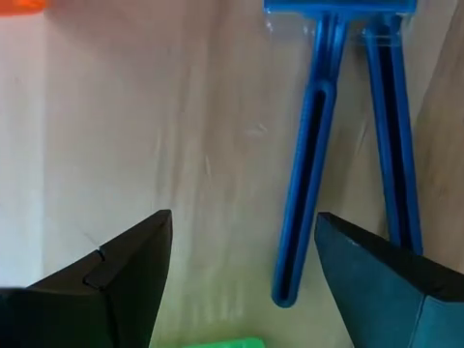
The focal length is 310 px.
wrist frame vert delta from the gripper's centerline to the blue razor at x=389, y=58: up 6cm
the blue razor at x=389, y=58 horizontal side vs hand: right
